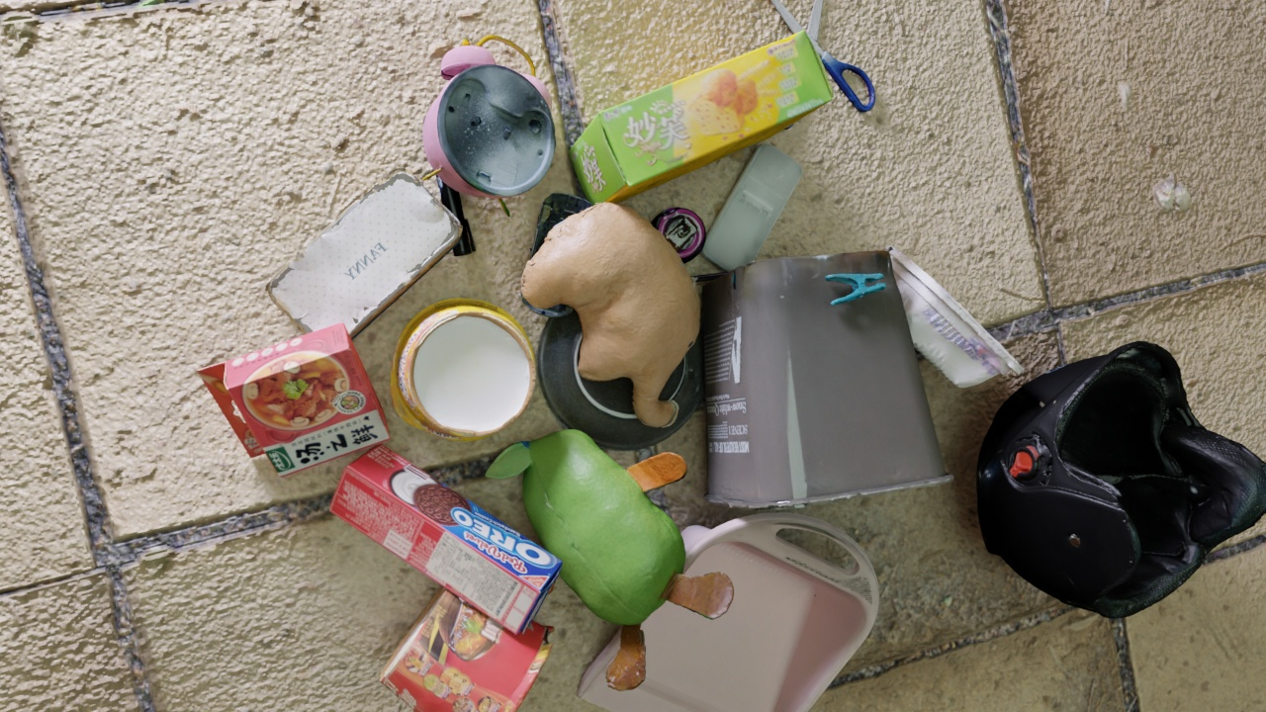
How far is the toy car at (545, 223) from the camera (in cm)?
87.5
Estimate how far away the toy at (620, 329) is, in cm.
84.7
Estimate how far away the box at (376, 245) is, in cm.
81.5
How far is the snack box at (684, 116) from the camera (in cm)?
84.3
